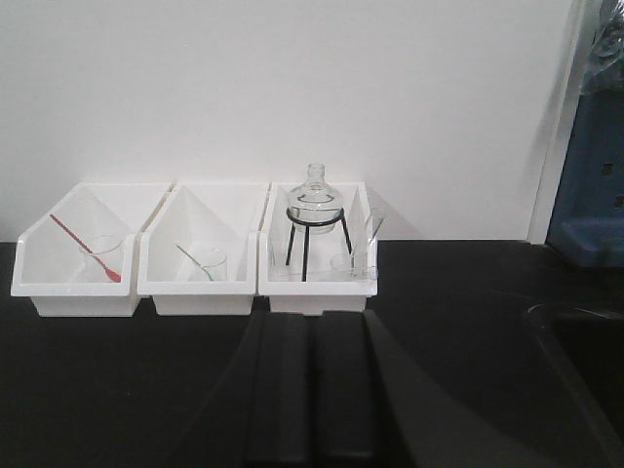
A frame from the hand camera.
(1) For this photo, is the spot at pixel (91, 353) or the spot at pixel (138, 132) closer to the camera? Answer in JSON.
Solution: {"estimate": "spot at pixel (91, 353)"}
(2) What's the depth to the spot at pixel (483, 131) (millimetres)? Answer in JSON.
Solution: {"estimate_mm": 759}
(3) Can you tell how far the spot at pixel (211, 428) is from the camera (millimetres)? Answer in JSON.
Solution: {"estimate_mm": 75}
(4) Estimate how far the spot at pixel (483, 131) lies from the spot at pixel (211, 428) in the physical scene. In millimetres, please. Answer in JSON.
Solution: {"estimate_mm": 760}
